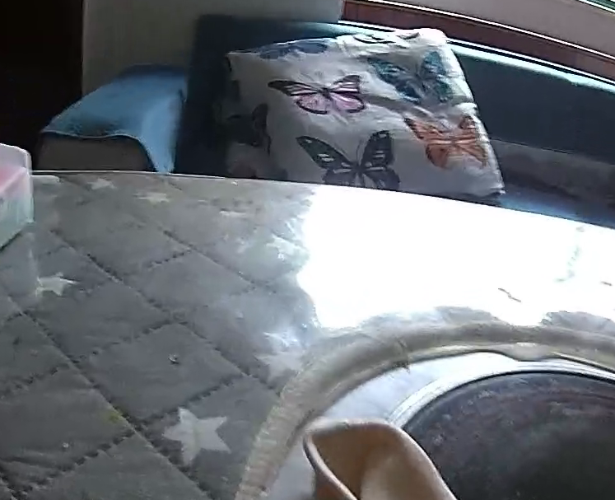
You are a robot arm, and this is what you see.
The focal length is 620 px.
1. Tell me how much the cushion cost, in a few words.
Can't tell from the photo.
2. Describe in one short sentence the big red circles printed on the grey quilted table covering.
The shapes printed on the grey quilted covering are pale stars, not red circles.
3. Which one is deeper in the image, the butterfly cushion at (359,109) or the round dark inset at (532,446)? Tell me briefly.
Looks like the butterfly cushion.
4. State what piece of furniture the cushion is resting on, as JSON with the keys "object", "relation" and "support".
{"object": "cushion", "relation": "on", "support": "blue sofa"}
5. Find the depth of the point at (335,474). Tell me briefly.
That's 0.19 metres.
6. distance from the round dark inset at (532,446) to the butterfly cushion at (359,109)? Tell me briefly.
Roughly 1.25 metres in a straight line.
